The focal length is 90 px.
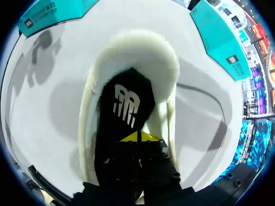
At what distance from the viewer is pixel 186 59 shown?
0.194m

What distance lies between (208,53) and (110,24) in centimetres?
32.0

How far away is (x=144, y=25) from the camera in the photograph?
6.91 inches

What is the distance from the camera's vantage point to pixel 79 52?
135 mm

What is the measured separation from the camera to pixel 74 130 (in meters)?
0.122

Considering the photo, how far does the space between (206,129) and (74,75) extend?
0.340 m

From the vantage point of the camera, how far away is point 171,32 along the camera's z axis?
0.639 feet

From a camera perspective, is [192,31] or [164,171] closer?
[164,171]

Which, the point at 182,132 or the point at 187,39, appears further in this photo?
the point at 187,39

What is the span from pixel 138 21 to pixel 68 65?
0.197m

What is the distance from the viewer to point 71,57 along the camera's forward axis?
13.0 cm

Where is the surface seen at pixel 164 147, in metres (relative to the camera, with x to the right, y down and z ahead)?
(0.022, 0.043, 0.070)

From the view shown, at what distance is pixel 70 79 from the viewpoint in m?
0.128

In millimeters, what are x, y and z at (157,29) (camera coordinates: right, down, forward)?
(47, -181, 184)

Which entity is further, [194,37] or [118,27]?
[194,37]

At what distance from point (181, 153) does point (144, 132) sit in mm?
144

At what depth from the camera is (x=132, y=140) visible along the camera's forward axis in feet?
0.278

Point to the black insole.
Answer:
[127, 100]
